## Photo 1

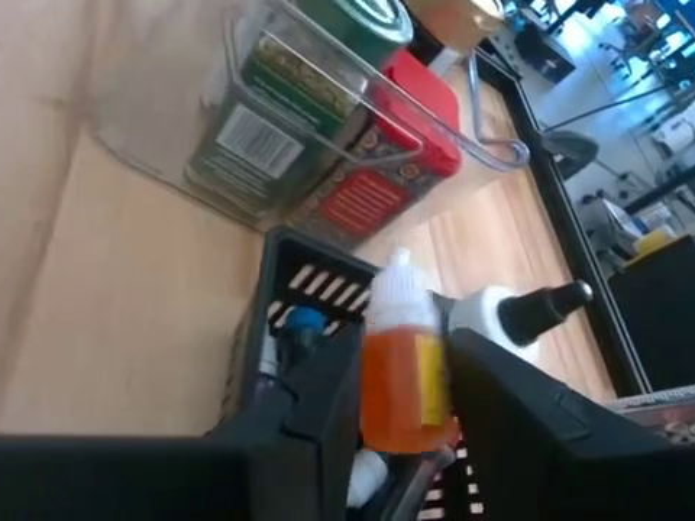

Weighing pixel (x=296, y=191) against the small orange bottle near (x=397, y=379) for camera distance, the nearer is the small orange bottle near (x=397, y=379).
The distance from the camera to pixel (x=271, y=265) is 15 cm.
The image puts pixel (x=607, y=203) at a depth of 291 cm.
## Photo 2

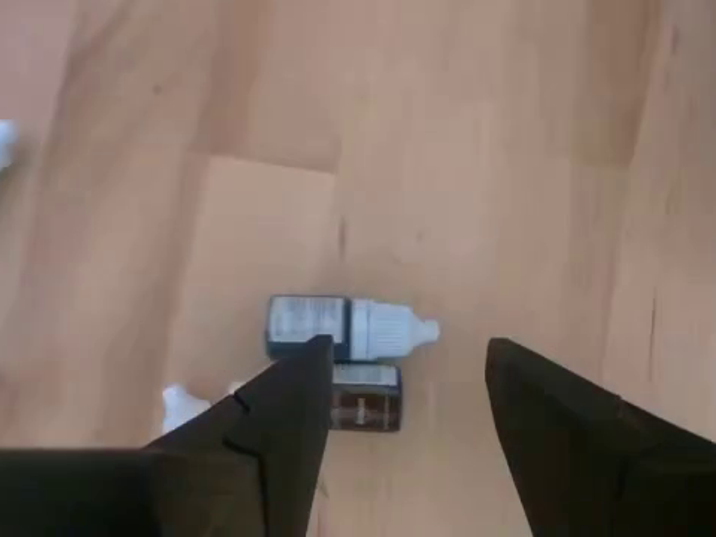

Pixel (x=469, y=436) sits 15 cm from the camera.
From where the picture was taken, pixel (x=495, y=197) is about 15 cm away.
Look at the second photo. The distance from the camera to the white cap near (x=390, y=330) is 14 cm.
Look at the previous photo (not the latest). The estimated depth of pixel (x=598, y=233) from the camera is 273 cm.
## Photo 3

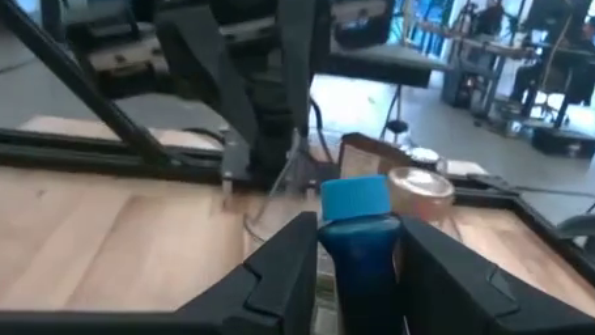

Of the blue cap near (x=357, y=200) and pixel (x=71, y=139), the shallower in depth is the blue cap near (x=357, y=200).
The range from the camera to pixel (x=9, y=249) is 39 cm.
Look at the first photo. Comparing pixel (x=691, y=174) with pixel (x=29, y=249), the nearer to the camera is pixel (x=29, y=249).
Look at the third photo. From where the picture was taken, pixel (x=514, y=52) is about 442 cm away.
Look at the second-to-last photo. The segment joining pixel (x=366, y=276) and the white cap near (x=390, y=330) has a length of 2 cm.
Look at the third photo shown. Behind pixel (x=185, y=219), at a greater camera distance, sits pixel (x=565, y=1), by 344 cm.
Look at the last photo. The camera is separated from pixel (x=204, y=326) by 4 cm.
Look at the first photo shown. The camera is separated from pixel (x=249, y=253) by 22 cm.
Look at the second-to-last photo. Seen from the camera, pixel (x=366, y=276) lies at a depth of 15 cm.
